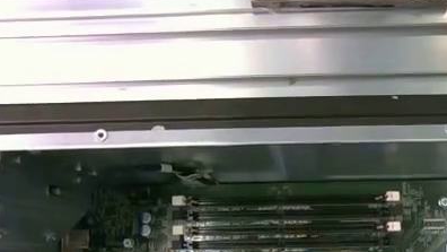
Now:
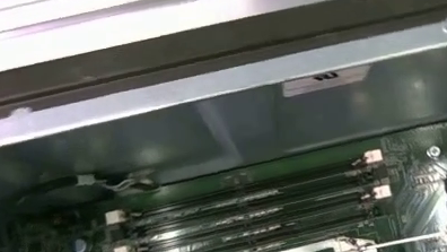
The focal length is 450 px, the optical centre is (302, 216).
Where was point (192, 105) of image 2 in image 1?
[267, 145]
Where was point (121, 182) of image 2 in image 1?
[190, 175]
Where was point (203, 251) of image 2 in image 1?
[240, 242]
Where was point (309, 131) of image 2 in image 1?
[345, 167]
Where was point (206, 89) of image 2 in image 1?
[279, 138]
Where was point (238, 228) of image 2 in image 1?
[272, 230]
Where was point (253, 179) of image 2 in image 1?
[292, 193]
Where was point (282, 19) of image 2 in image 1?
[339, 102]
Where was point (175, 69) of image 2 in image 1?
[262, 121]
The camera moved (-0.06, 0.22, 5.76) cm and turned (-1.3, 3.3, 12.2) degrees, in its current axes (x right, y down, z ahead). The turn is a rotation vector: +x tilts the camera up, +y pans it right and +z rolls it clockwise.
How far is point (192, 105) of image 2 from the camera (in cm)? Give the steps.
Same point in image 1: (267, 145)
Lens distortion: small
With the camera's turn undone = (267, 145) rotated by (1.3, -3.3, -12.2) degrees = (225, 146)
Disparity in y = 146 - 105 = 41 px
Pixels from centre = 146 - 216 = -70 px
Depth = (focal length * move down - pixels from centre * move ahead) / disparity = (450 * 0.22 - (-70) * 5.76) / 41 = (99 - (-403.2)) / 41 = 502.2 / 41 = 12.2 cm
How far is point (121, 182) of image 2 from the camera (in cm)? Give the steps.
Same point in image 1: (190, 175)
Lens distortion: small
With the camera's turn undone = (190, 175) rotated by (1.3, -3.3, -12.2) degrees = (155, 192)
Disparity in x = 155 - 121 = 34 px
Pixels from centre = 155 - 302 = -147 px
Depth = (focal length * move right - pixels from centre * move ahead) / disparity = (450 * (-0.06) - (-147) * 5.76) / 34 = (-27 - (-846.72)) / 34 = 819.72 / 34 = 24.1 cm
